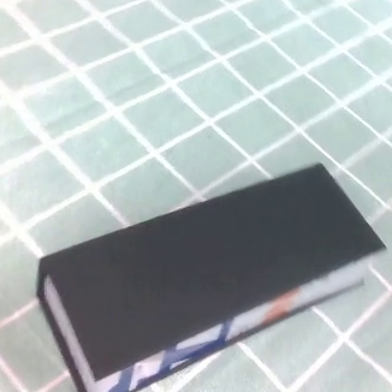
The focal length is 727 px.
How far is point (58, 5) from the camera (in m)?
0.508
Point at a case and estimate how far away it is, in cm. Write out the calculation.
Pixel: (211, 268)
Opposite edges: (56, 340), (350, 199)
Size in pixels = sqrt((350 - 56)**2 + (340 - 199)**2) = 326 px
Actual size ~ 17.1 cm
Depth = focal length * actual size / size in pixels = 727 * 17.1 / 326 = 38.1 cm
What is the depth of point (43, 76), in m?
0.462
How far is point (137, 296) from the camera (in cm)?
33.6
